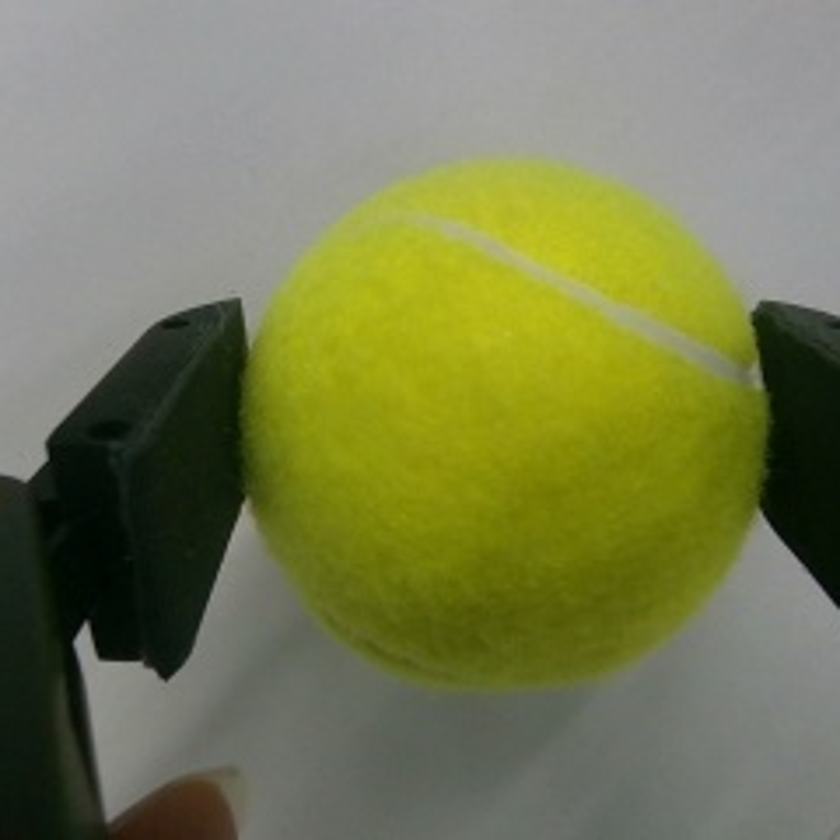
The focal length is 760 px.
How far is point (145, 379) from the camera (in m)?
0.082
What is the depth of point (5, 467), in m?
0.142
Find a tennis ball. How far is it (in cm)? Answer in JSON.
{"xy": [505, 407], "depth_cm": 6.6}
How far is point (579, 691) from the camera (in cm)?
14.2
